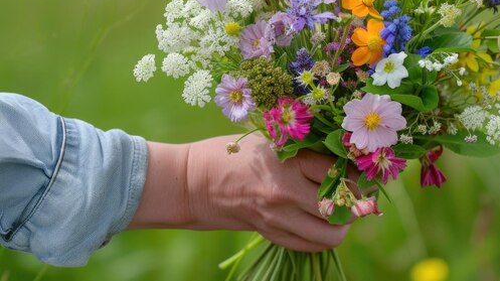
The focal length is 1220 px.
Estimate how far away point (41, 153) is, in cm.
93.5
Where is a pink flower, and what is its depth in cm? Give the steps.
Position in the image: (373, 121)
Edge pixels: (343, 121), (405, 122)
Apparent size = sqrt((405 - 343)^2 + (122 - 121)^2) = 62 px
Physical size: about 4.4 cm
Depth = focal length * physical size / apparent size = 1220 * 4.4 / 62 = 86.6 cm
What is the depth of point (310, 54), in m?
0.89
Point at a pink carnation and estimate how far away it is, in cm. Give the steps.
Position in the image: (288, 121)
Edge pixels: (269, 134), (308, 108)
Apparent size = sqrt((308 - 269)^2 + (134 - 108)^2) = 47 px
Physical size: about 3.3 cm
Depth = focal length * physical size / apparent size = 1220 * 3.3 / 47 = 85.7 cm
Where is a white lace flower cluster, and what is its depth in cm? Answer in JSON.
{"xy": [195, 43], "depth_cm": 92.4}
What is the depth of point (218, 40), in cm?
88.2
